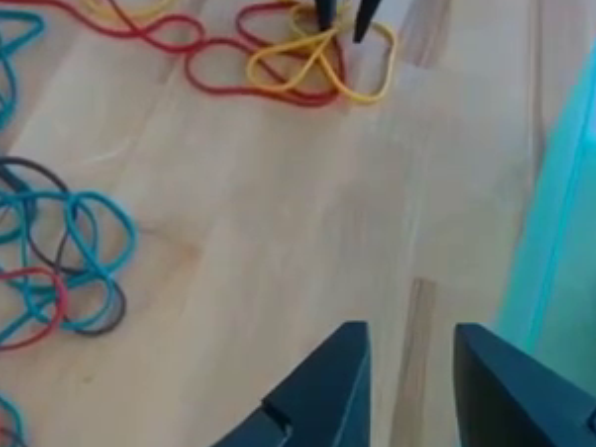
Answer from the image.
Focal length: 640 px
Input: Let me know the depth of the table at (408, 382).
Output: 24.6 cm
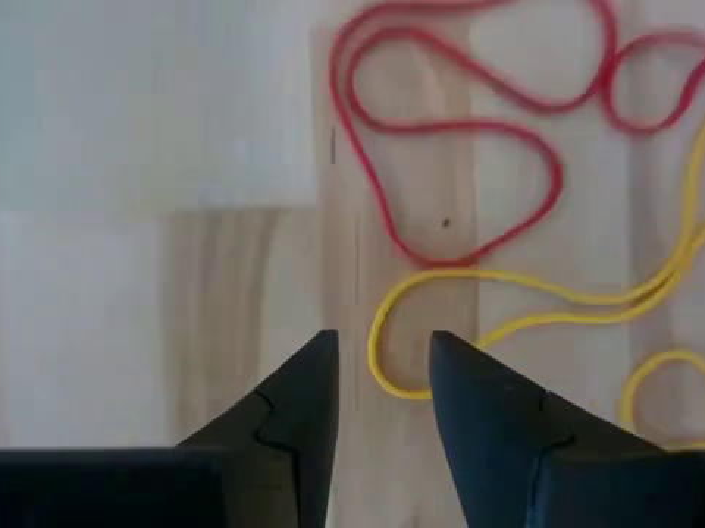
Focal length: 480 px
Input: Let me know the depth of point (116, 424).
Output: 12.7 cm
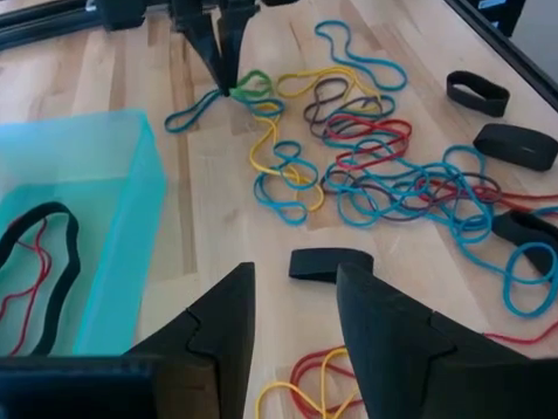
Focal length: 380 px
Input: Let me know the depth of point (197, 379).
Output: 4.6 cm
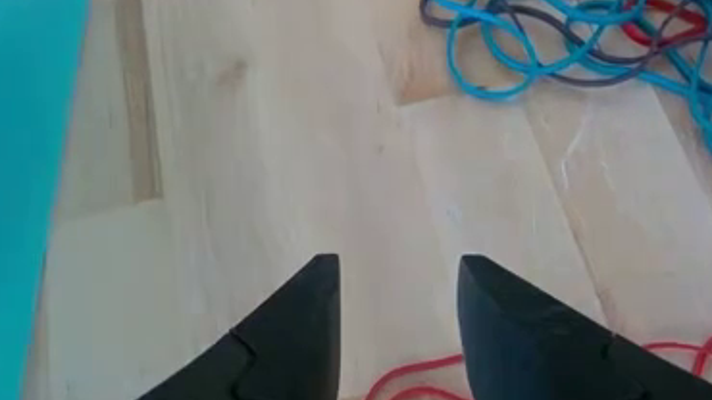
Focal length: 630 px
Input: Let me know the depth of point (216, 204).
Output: 21.5 cm
